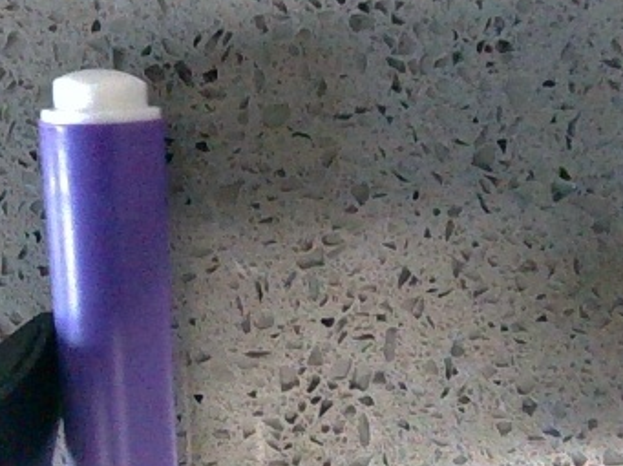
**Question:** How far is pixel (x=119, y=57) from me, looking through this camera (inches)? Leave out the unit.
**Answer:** 3.7

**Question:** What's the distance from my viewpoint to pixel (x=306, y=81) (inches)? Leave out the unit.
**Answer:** 3.8

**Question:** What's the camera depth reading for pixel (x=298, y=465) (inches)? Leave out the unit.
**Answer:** 4.2

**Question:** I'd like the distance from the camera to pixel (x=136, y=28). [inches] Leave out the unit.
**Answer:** 3.7

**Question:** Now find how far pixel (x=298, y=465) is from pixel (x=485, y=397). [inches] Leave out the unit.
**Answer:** 1.1

